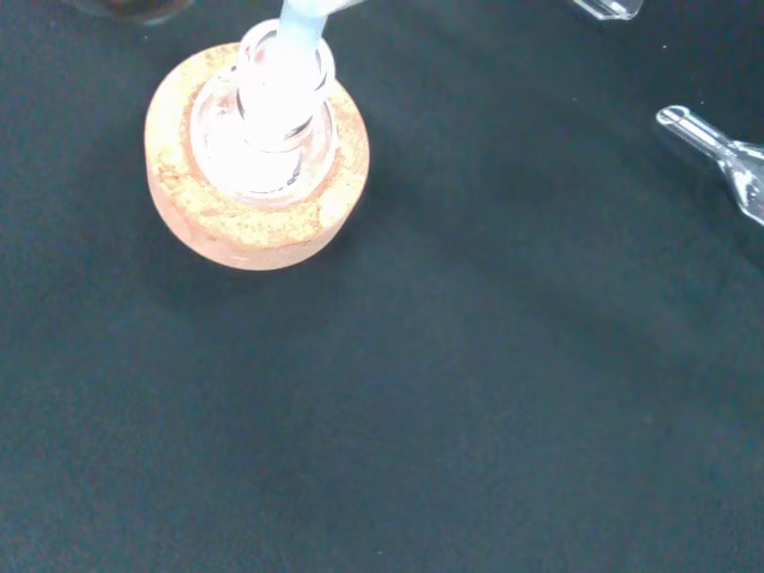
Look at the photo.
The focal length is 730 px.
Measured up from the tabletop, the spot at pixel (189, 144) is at 0.03 m.
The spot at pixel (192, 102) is 0.03 m above the tabletop.
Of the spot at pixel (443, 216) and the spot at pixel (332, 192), the spot at pixel (443, 216) is lower.
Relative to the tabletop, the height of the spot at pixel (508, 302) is 0.00 m.
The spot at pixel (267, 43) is 0.08 m above the tabletop.
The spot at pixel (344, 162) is 0.03 m above the tabletop.
